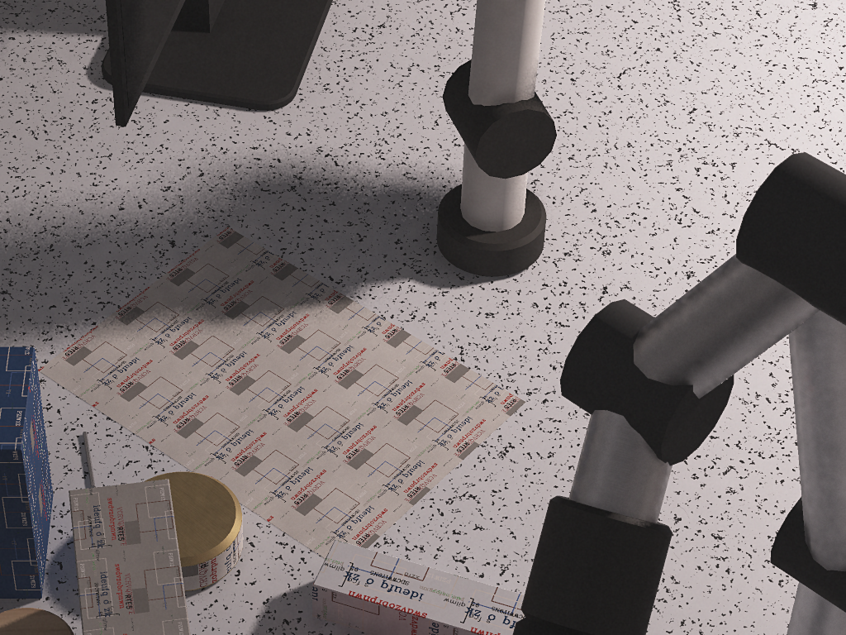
The vector from the surface at column 490, row 349 to the surface at column 396, row 615 has a length of 0.9 ft.
The surface at column 490, row 349 sits 5.6 ft from the camera.
From the lens, the surface at column 396, row 615 is about 4.9 ft away.
Measured from the camera, the surface at column 390, row 465 is 5.4 ft away.
Going straight from the surface at column 390, row 465 to the surface at column 107, row 357 covers 0.8 ft.
Judging by eye, the surface at column 188, row 587 is 5.0 ft from the camera.
